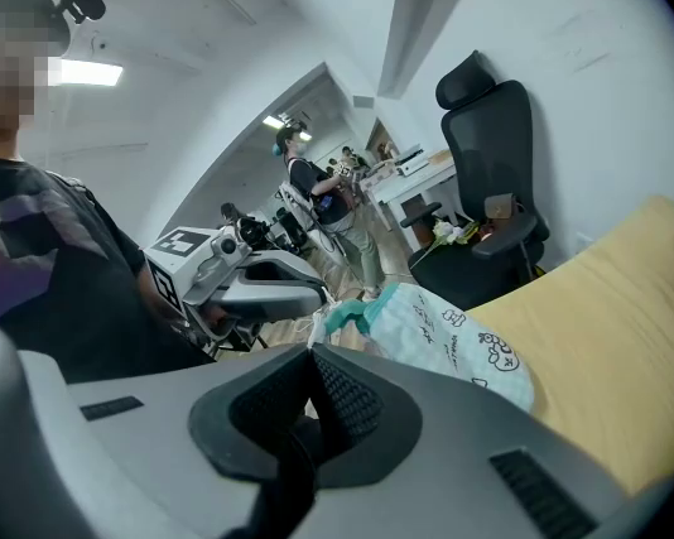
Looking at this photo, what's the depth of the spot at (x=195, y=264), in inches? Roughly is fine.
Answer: The spot at (x=195, y=264) sits about 6in away.
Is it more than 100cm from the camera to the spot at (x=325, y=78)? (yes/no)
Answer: yes
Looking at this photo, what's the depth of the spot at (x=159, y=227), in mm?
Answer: Approximately 2466mm.
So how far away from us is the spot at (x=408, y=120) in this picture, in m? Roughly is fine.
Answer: Estimated at 1.49m.
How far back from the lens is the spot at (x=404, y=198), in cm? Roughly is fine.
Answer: It's roughly 107cm from the lens.
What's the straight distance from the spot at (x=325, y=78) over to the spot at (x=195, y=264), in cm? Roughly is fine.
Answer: Close to 426cm.
